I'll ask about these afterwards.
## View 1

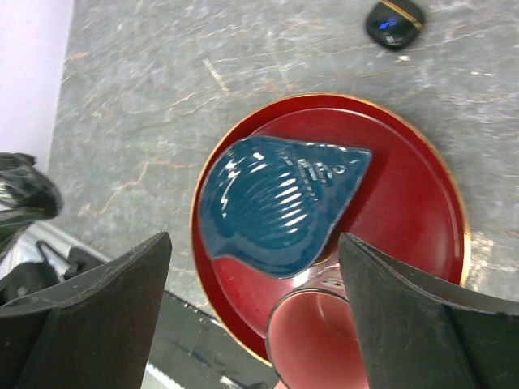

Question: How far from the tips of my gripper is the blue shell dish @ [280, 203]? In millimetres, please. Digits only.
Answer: 202

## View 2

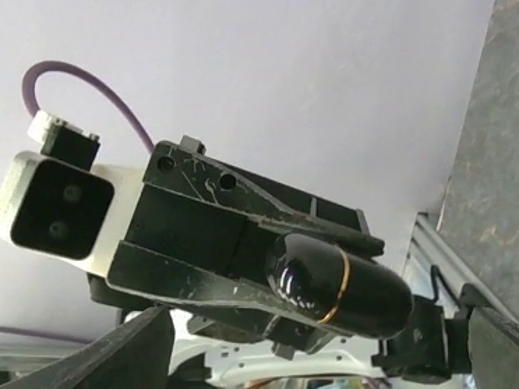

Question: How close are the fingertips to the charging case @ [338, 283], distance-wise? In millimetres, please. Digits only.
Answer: 14

